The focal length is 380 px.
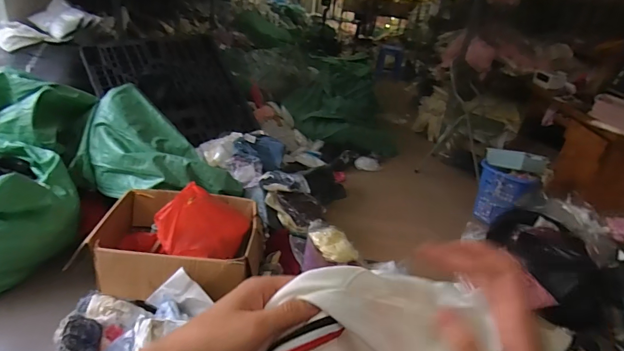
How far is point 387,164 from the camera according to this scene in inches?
115.59

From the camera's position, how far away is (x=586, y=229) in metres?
2.12

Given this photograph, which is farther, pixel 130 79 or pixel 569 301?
pixel 130 79

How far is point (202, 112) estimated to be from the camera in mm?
2135

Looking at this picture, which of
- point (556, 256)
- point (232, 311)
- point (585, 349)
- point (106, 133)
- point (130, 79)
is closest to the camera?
point (232, 311)

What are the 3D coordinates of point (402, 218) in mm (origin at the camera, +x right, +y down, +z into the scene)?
(562, 268, 2358)

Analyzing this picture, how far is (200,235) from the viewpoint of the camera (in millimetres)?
1533

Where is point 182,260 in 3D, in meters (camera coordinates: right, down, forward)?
(-0.461, 0.302, 1.353)

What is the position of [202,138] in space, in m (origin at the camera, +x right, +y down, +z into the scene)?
(-0.615, -0.206, 2.143)

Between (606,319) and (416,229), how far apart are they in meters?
0.95

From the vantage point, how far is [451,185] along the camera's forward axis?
270.2 cm

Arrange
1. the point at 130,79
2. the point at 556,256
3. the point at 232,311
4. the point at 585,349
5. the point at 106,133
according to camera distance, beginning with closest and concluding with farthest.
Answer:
the point at 232,311
the point at 585,349
the point at 556,256
the point at 106,133
the point at 130,79

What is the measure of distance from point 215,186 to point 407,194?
4.428 feet

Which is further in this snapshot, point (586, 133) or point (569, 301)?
point (586, 133)

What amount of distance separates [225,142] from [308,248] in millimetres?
775

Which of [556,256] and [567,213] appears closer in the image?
[556,256]

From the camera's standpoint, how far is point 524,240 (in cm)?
173.0

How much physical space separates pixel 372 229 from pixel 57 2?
2.32 metres

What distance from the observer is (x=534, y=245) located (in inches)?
67.18

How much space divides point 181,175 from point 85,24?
1.19m

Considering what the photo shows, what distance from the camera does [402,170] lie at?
2.87m

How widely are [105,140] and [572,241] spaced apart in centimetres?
226.9

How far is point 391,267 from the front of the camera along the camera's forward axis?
4.953 ft
